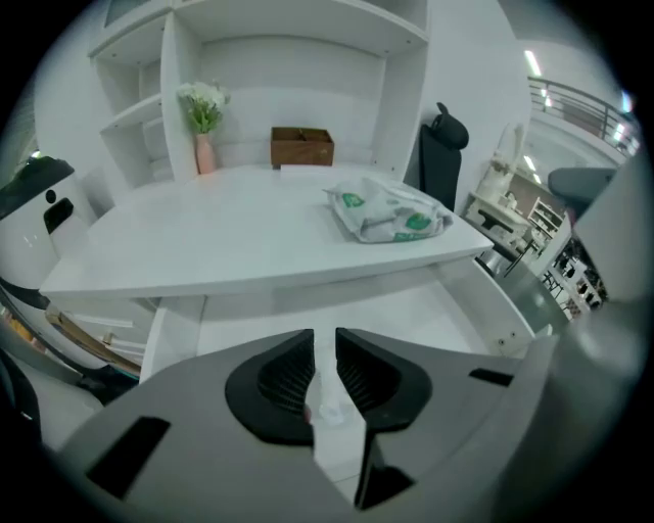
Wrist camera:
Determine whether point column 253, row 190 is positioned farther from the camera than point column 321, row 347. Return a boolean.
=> true
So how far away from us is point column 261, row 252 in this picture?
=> 14.1 cm
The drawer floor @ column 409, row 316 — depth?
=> 24.5 cm
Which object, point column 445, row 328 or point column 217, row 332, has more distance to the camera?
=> point column 445, row 328
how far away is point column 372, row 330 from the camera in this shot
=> 22.2 cm
